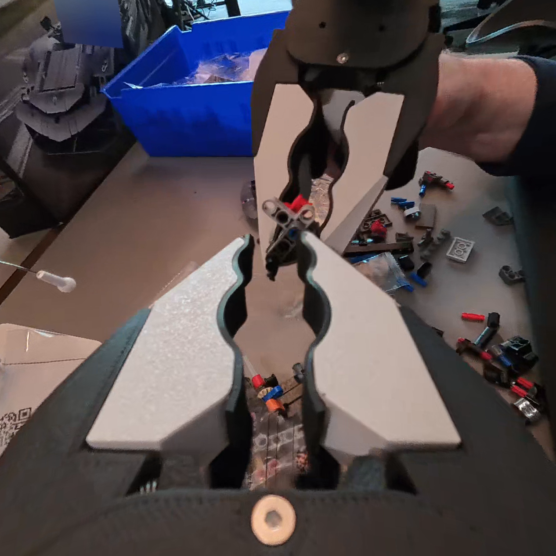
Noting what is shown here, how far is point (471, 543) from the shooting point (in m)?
0.047

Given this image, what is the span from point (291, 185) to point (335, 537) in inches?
6.16

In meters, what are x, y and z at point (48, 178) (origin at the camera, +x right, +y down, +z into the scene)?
(-0.282, -0.123, 0.430)

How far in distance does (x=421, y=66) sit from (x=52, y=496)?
205mm

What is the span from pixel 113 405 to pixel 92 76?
1.779 ft

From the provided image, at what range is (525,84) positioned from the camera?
255 mm

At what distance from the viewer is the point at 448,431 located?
0.065m

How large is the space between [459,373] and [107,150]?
55.8cm

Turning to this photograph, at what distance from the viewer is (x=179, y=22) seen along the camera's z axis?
276.3cm

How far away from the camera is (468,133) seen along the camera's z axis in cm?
27.2

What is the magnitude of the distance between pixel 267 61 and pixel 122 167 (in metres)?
0.395

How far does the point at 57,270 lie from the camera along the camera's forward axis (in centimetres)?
40.2

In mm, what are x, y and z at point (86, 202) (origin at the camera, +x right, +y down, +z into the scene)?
(-261, -104, 477)

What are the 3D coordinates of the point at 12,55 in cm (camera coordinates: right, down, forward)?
(-28.4, -23.8, 37.3)

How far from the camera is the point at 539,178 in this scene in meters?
0.304

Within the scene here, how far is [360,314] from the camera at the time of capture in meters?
0.092

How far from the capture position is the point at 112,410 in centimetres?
6.8
